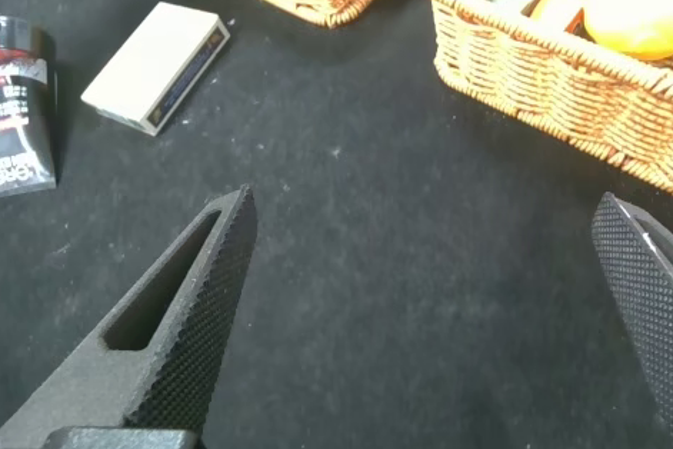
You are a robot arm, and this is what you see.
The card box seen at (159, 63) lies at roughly 31.5 centimetres from the camera.
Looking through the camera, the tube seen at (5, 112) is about 31.4 centimetres away.
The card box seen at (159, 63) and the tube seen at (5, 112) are 11.1 centimetres apart.
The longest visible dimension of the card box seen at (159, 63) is 9.7 centimetres.
